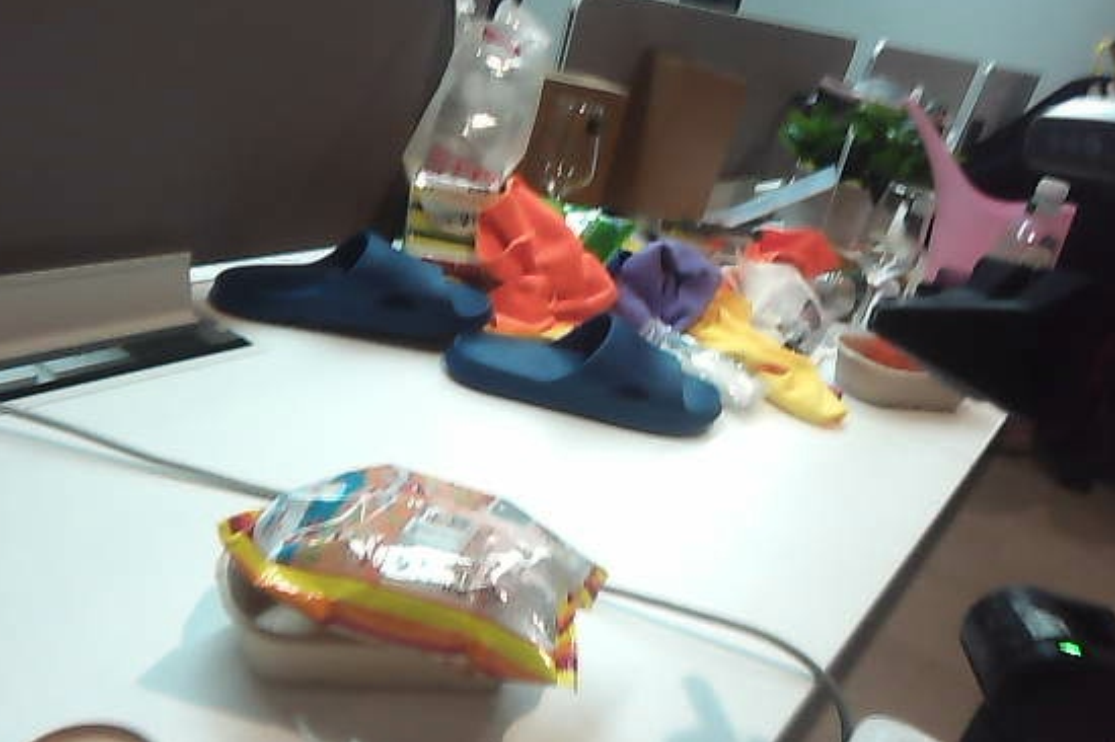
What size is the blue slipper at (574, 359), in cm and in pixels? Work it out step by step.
Actual size ≈ 25.4 cm
Opposite edges: (473, 334), (719, 396)
Size in pixels = sqrt((719 - 473)^2 + (396 - 334)^2) = 254 px
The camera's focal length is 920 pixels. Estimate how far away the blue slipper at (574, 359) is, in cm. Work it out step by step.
Depth = focal length * actual size / size in pixels = 920 * 25.4 / 254 = 92.0 cm
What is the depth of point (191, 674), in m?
0.497
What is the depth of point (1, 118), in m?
0.710
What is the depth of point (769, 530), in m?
0.773
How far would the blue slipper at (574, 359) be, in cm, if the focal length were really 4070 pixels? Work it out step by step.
Depth = focal length * actual size / size in pixels = 4070 * 25.4 / 254 = 407.0 cm
